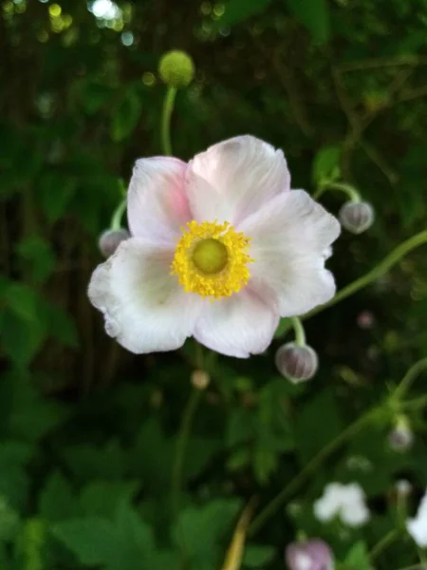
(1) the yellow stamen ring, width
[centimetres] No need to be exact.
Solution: 2 cm.
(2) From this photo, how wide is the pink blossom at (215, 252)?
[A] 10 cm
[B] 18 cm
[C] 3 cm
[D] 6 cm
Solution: D
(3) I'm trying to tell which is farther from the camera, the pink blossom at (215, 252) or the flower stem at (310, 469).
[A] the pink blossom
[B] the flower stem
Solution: B
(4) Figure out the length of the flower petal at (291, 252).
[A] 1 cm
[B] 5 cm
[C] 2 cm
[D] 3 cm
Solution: D
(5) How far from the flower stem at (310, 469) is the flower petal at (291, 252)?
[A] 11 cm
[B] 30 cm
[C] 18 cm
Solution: C
